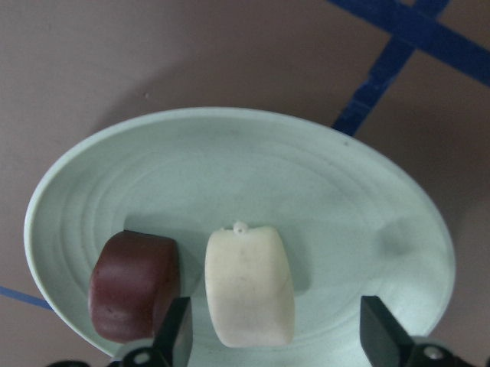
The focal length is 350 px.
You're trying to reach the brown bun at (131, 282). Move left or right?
left
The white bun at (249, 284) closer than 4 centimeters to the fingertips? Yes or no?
Yes.
